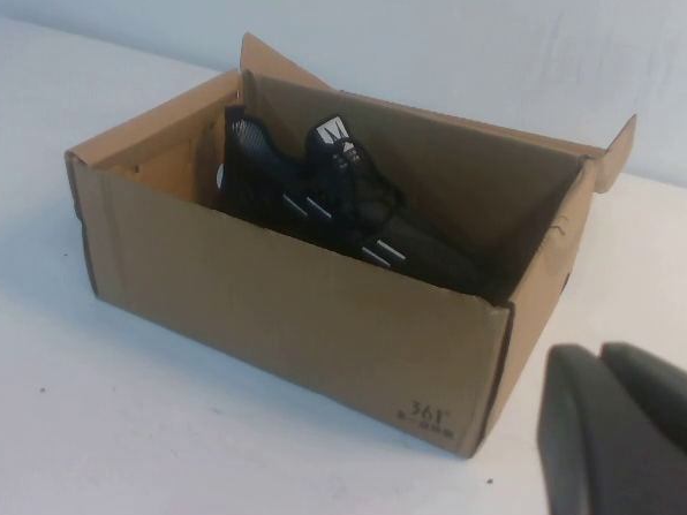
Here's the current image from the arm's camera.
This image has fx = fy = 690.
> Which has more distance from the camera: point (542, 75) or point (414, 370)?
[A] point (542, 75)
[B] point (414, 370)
[A]
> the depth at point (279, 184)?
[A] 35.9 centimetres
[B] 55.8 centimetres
[B]
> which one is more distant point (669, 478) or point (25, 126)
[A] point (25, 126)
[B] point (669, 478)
[A]
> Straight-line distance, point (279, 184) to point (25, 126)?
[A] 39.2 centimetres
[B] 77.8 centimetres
[A]
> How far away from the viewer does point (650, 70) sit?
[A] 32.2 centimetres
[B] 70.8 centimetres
[B]
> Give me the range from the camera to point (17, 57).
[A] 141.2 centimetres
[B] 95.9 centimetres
[B]
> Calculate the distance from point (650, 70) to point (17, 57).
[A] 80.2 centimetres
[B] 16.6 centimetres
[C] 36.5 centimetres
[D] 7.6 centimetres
[A]
